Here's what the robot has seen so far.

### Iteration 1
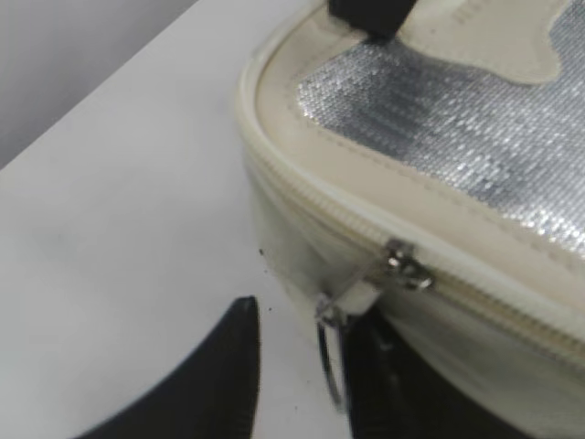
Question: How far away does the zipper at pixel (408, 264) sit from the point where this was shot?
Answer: 9.1 centimetres

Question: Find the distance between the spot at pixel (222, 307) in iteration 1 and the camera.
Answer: 24.1 centimetres

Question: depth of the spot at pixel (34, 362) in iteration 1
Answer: 24.1 centimetres


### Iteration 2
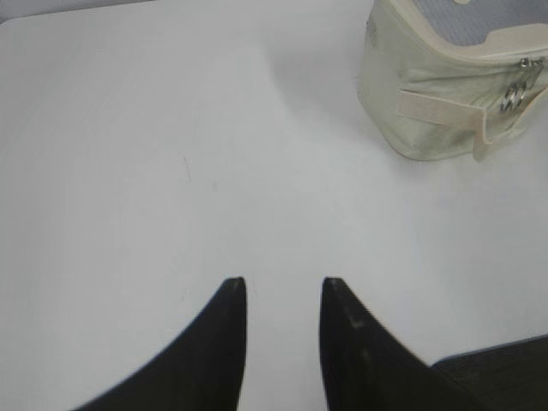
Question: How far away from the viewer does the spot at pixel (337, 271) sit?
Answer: 37.5 centimetres

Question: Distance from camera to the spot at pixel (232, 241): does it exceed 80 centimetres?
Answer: Nope

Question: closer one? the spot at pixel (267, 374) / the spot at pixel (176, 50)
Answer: The spot at pixel (267, 374)

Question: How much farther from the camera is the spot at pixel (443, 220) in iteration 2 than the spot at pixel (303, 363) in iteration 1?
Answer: 18.6 centimetres

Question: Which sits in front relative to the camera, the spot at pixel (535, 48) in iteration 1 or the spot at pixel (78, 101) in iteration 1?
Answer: The spot at pixel (535, 48) in iteration 1

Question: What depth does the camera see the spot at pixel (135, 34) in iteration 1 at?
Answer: 43.8 centimetres

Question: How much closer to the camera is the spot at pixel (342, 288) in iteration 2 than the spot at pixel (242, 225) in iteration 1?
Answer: 16.3 centimetres

